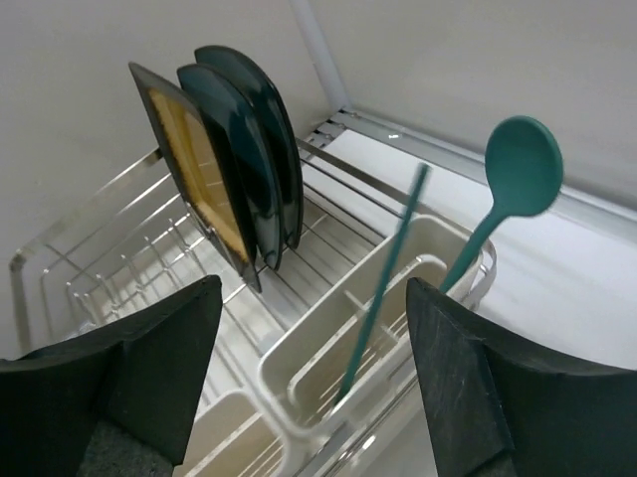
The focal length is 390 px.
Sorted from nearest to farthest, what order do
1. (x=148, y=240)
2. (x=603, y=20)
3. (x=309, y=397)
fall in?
(x=309, y=397) < (x=603, y=20) < (x=148, y=240)

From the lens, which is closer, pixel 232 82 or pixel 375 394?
pixel 375 394

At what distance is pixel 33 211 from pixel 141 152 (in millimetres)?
149

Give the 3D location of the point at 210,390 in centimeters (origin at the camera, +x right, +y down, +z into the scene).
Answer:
(-11.6, 15.3, 38.5)

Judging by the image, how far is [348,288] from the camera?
209mm

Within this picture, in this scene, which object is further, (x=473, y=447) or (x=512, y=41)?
(x=512, y=41)

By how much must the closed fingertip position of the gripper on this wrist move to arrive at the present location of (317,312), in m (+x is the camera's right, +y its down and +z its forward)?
(0.000, 0.021, 0.053)

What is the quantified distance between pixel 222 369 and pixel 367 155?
1.107 feet

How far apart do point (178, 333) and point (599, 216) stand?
416 millimetres

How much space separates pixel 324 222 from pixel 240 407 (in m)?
0.284

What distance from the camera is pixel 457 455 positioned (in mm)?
90

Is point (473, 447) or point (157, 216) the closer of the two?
point (473, 447)

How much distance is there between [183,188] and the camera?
0.459 m

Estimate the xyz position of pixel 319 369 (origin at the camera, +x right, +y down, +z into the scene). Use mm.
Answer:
(-4, 71, 206)

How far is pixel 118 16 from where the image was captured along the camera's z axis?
0.446m

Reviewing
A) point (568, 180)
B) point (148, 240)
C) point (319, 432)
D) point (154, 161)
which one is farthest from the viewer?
point (148, 240)

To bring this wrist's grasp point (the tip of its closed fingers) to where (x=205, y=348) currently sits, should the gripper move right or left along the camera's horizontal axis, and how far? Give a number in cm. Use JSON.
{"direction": "left", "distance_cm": 3.5}

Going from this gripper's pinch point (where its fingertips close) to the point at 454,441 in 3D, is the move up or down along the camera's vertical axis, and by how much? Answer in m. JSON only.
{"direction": "down", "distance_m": 0.030}

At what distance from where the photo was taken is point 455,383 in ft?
0.301

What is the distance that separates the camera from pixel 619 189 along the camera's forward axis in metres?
0.385

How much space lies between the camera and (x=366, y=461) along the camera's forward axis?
28.6 centimetres

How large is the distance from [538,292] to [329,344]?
0.783 ft

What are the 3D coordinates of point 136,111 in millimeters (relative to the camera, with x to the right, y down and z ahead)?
(-247, -161, 503)

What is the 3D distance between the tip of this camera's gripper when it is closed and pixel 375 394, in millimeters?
88

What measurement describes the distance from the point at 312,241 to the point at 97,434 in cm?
37.4

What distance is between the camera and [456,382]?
9.1 cm

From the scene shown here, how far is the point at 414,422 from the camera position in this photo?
0.318 metres
